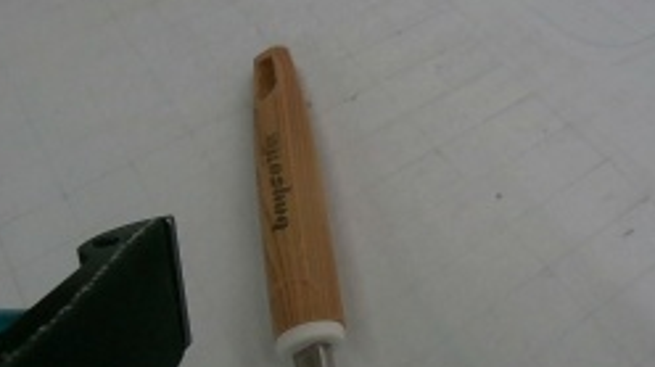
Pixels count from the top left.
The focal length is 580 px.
> The light wooden handle width, in mm?
19mm.
